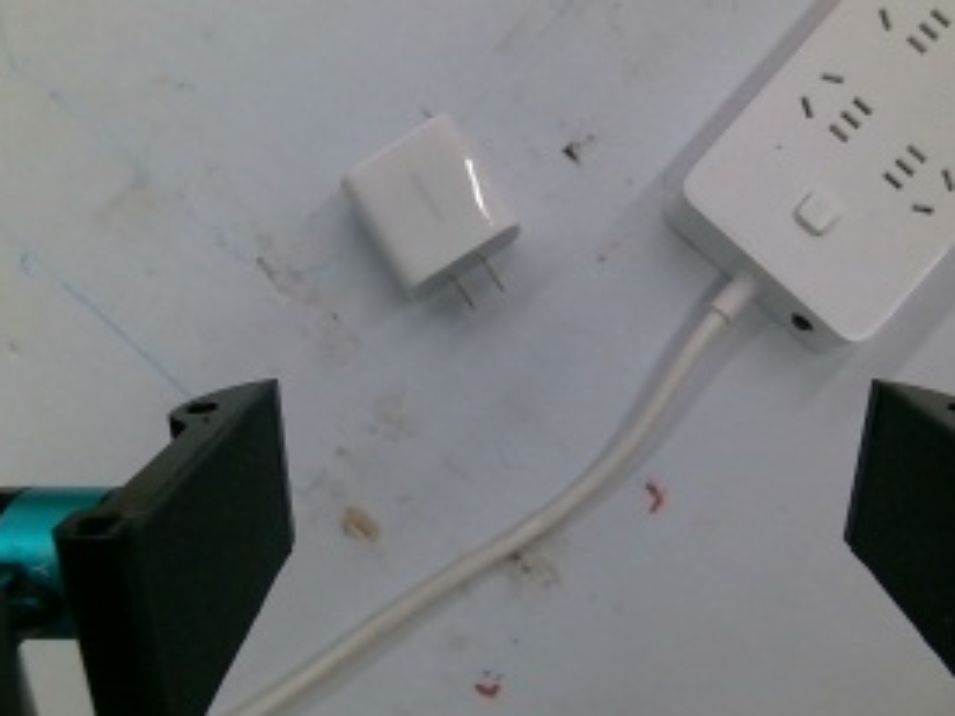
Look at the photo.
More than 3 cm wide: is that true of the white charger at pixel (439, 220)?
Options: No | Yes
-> Yes
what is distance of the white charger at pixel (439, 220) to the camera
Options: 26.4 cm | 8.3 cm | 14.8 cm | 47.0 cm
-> 26.4 cm
